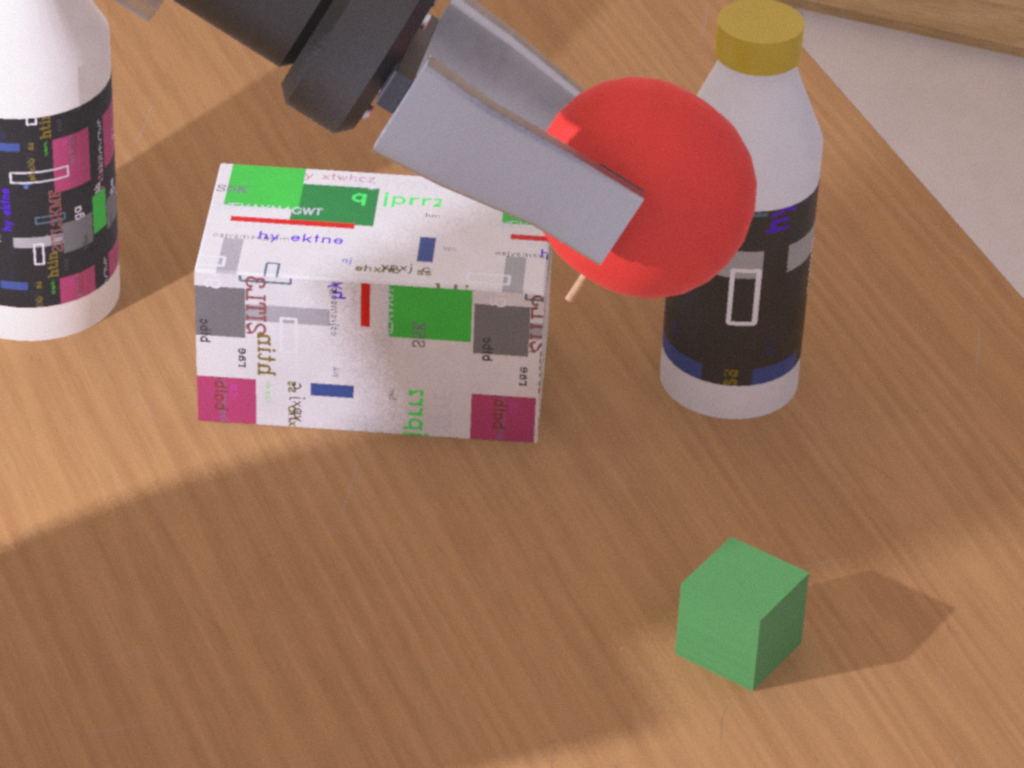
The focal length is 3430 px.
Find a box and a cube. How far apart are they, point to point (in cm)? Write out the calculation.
Box: pixel (368, 307), depth ≈ 120.2 cm
Cube: pixel (741, 613), depth ≈ 111.6 cm
Difference across the image ≈ 16.1 cm
Depth difference = 120.2 − 111.6 = 8.6 cm
Straight-line distance = √(difference across the image² + depth difference²) = √(16.1² + 8.6²) = 18.3 cm
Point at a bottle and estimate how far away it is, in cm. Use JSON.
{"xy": [764, 285], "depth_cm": 121.6}
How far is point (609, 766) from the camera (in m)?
1.100
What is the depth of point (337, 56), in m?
0.962
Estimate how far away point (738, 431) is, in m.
1.244
